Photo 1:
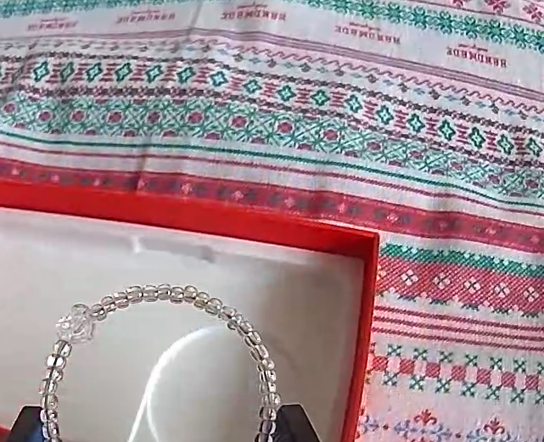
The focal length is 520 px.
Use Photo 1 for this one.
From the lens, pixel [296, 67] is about 29.6 cm away.
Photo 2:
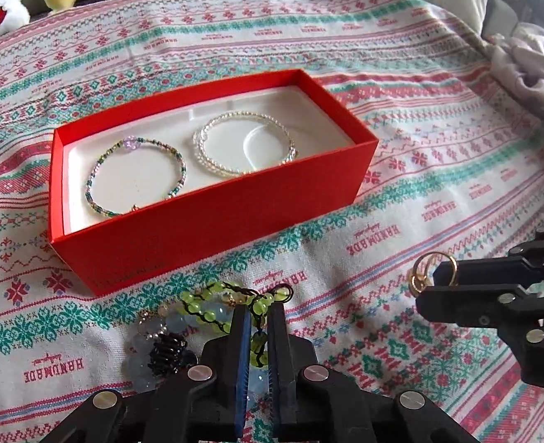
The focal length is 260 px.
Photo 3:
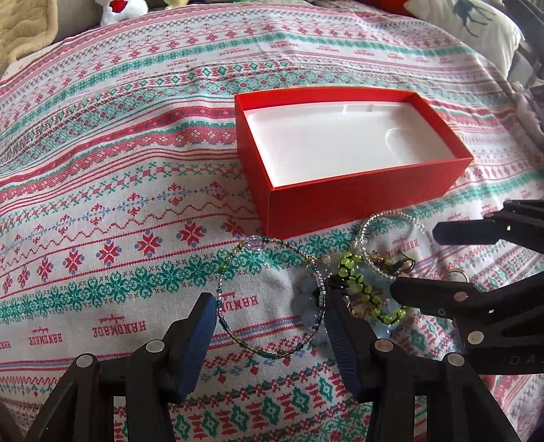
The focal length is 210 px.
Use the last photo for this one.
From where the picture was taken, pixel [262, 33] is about 29.1 cm away.
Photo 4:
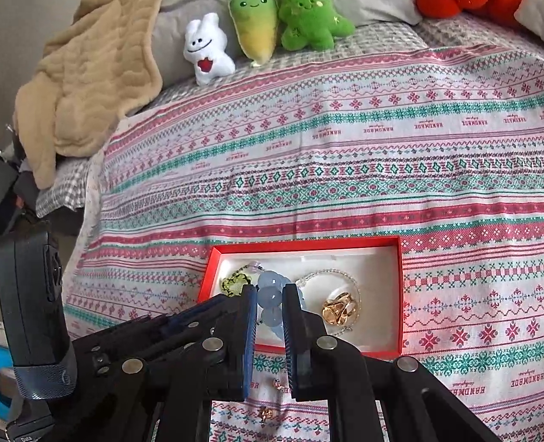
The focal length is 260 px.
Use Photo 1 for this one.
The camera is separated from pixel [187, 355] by 17.2 cm.
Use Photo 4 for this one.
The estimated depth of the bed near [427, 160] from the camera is 27.3 cm.
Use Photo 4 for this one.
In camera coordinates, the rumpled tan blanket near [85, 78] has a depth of 68.4 cm.
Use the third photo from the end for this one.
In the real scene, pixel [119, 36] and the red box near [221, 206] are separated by 32.0 cm, point to point.
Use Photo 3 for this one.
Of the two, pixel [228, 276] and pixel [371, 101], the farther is pixel [371, 101].
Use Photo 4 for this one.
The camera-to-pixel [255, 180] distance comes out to 34.3 cm.
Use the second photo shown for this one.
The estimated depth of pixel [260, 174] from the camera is 14.0 cm.
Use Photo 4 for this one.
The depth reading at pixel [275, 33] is 51.2 cm.
